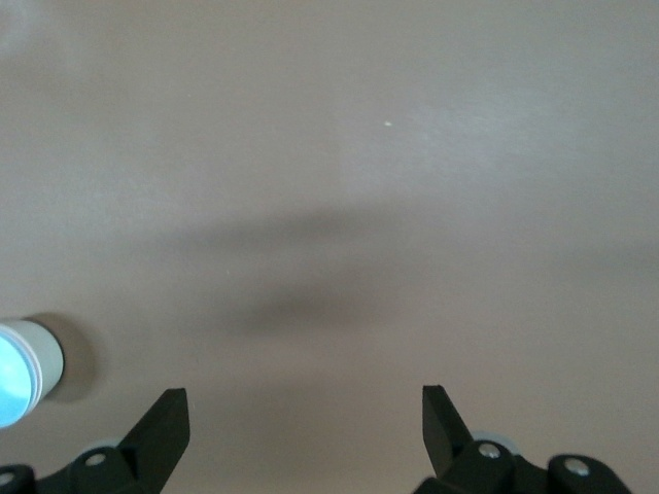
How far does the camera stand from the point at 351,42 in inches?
15.37

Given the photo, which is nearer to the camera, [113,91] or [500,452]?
[500,452]

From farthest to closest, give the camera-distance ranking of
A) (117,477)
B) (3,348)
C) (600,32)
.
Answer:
1. (3,348)
2. (600,32)
3. (117,477)

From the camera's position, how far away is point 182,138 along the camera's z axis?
1.419 ft

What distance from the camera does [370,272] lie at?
1.395 ft

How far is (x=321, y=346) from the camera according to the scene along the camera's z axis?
1.470 feet

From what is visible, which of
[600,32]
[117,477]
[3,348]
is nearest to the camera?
[117,477]

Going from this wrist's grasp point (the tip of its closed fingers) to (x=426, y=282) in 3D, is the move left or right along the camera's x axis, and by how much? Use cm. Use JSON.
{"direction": "right", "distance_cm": 11.0}

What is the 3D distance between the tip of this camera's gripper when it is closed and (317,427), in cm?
33.4

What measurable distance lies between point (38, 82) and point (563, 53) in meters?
0.55

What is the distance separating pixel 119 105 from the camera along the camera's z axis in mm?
438

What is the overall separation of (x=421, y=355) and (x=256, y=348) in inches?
7.34

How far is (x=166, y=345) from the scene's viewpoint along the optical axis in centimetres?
47.9

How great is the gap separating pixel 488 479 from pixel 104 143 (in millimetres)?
494

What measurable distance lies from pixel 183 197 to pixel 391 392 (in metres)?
0.32

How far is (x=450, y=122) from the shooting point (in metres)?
0.39

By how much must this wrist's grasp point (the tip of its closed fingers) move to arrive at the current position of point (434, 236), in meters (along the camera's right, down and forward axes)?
(0.116, -0.073, 0.246)

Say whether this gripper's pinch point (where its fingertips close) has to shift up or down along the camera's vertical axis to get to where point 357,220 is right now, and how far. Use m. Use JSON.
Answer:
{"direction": "up", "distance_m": 0.089}

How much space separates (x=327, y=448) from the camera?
1.522 feet

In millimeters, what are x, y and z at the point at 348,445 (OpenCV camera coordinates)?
(19, 228, 460)

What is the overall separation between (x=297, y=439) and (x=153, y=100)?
0.42 m

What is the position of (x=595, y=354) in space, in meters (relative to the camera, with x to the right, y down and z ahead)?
(0.270, 0.109, 0.404)

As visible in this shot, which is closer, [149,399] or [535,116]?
[535,116]

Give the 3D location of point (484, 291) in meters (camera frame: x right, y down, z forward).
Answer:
(0.157, 0.045, 0.410)

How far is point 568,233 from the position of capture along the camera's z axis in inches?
15.27

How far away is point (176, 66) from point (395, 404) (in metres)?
0.44
